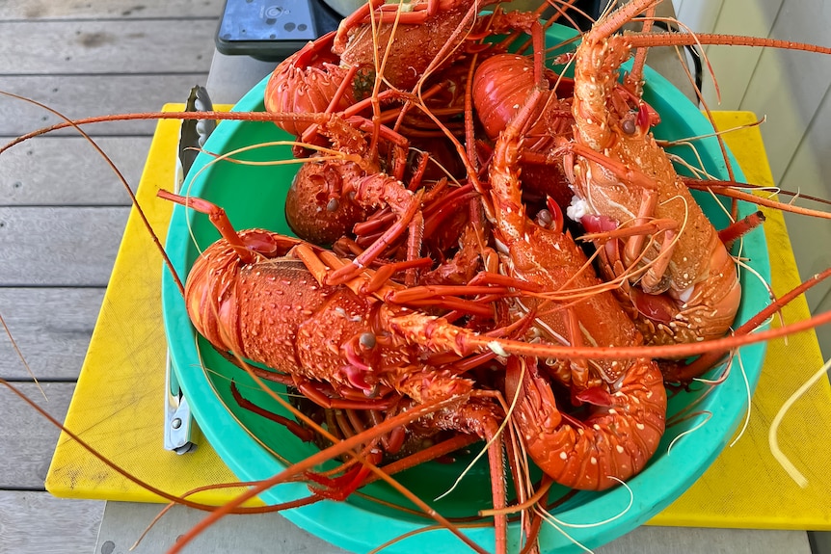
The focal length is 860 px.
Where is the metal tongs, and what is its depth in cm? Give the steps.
Pixel: (174, 389)
Edges: (174, 450), (197, 86)
Span in pixels = √((197 - 174)² + (450 - 86)²) = 365 px
Real span ≈ 28.0 cm
Distance from the camera = focal length · real span / span in pixels = 860 · 28.0 / 365 = 66.0 cm
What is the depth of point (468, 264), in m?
0.60
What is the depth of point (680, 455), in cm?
51.6
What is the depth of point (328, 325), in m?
0.56
